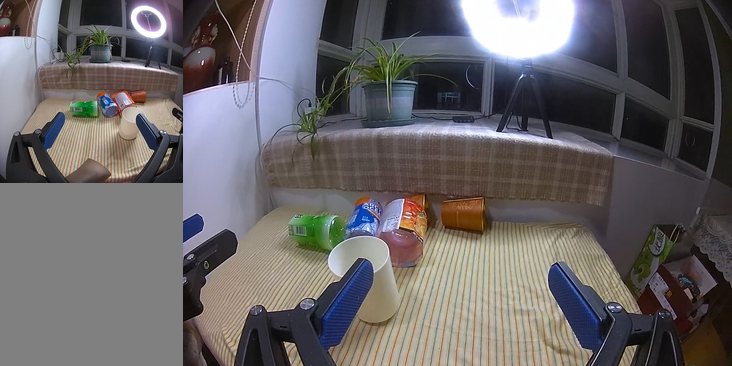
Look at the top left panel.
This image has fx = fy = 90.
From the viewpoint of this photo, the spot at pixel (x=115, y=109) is thirty-four centimetres away.
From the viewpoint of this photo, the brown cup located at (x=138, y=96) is forty-two centimetres away.
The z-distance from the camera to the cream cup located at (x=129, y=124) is twenty-one centimetres.
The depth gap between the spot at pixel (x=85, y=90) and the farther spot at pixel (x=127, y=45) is fifty-two centimetres.
